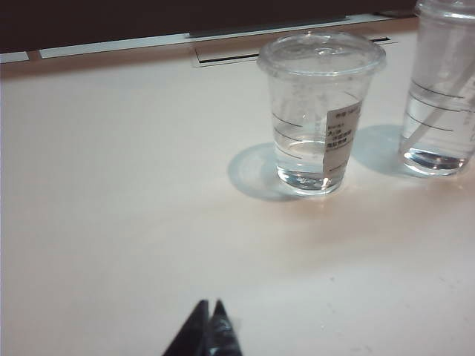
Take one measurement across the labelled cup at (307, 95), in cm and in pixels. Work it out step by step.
Physical size ~ 13.4 cm
Endpoints: (278, 178), (331, 32)
Apparent size = sqrt((331 - 278)**2 + (178 - 32)**2) = 155 px
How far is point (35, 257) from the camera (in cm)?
27.2
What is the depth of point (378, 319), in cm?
21.7
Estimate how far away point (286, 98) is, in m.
0.254
